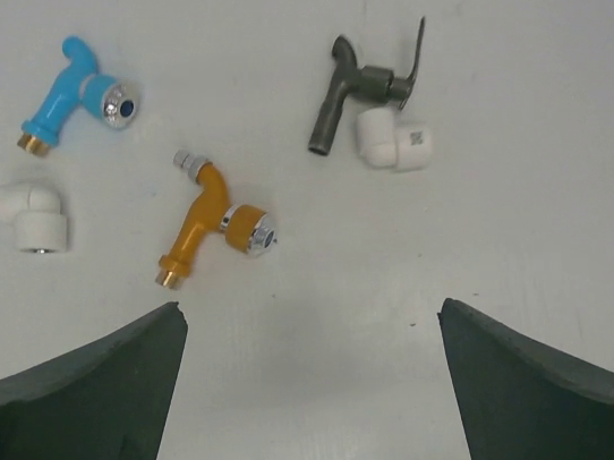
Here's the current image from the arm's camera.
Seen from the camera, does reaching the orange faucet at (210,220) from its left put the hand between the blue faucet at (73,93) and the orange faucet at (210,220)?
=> yes
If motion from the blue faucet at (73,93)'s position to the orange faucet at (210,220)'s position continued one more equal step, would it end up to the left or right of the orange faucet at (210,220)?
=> right
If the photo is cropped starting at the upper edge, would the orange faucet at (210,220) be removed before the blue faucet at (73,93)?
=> no
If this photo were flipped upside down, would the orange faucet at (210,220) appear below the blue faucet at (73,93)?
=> no
